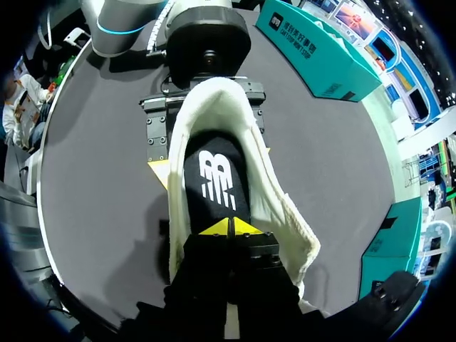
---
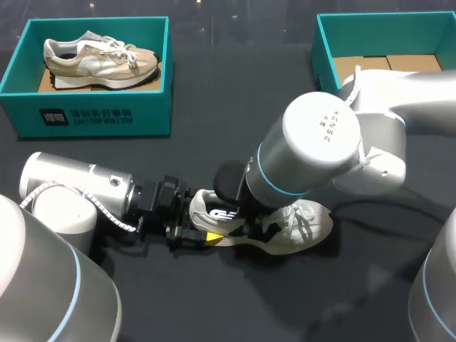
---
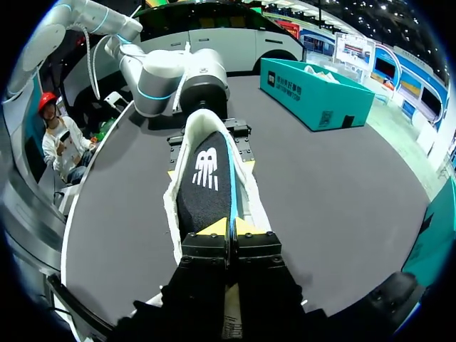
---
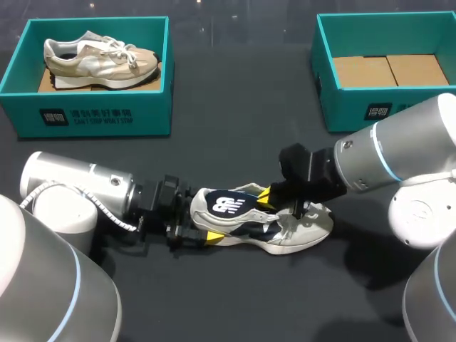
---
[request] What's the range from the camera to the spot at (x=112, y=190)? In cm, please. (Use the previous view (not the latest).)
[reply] 24.2
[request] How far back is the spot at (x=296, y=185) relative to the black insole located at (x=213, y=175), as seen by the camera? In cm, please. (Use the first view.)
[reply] 8.2
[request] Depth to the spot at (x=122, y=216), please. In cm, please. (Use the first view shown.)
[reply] 14.5
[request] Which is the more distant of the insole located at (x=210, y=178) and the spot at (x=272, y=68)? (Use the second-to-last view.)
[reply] spot at (x=272, y=68)
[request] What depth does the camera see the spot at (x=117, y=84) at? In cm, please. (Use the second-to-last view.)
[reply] 169.1
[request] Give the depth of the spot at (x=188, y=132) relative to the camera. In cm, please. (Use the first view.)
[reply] 9.8
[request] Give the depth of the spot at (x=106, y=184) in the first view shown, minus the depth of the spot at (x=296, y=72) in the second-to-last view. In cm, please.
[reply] -18.2
